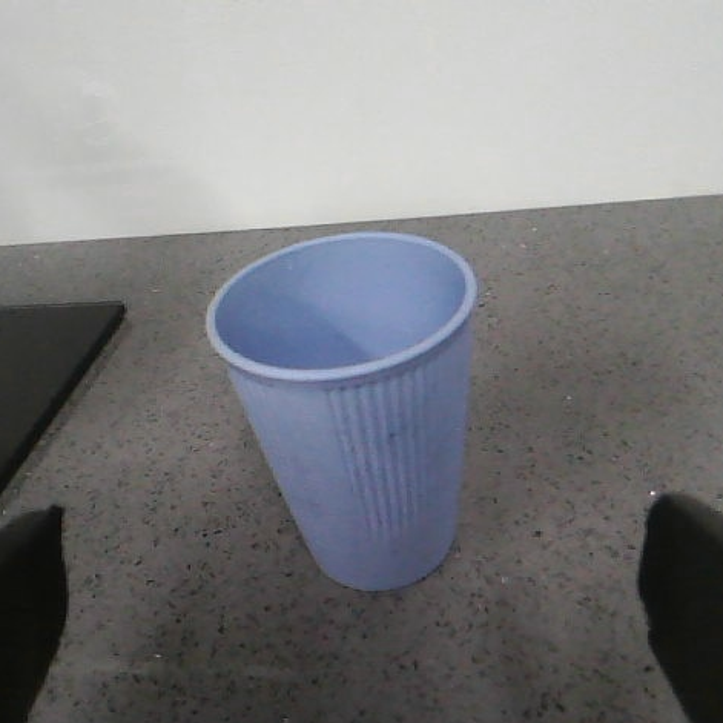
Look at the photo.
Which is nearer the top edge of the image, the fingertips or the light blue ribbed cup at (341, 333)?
The light blue ribbed cup at (341, 333)
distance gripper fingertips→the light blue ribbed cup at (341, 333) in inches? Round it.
Around 6 in
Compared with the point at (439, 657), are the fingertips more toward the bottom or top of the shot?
Top
